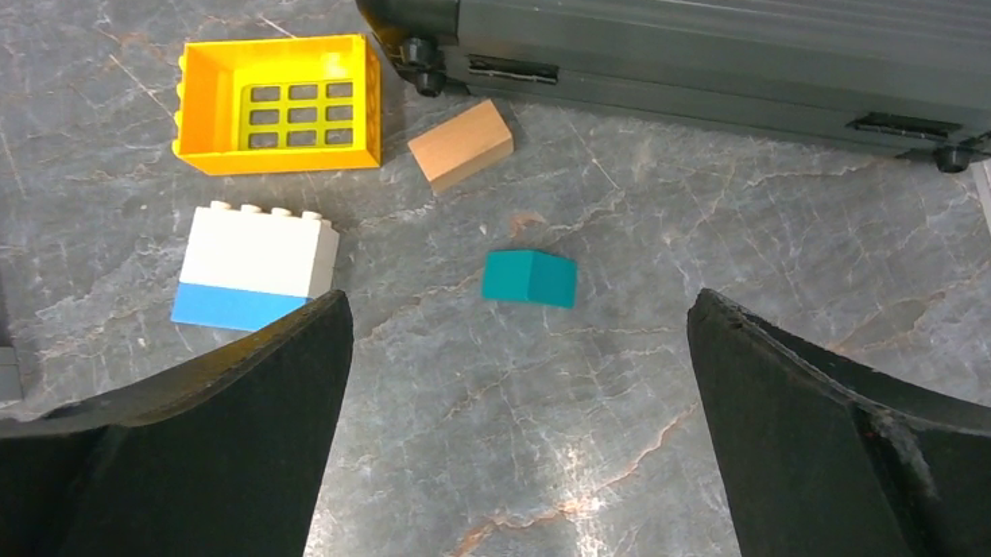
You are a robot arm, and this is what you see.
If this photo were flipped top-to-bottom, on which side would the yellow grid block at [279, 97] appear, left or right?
left
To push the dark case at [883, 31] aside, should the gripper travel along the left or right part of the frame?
right
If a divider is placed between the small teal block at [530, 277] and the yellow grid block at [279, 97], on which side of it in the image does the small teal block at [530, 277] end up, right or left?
right
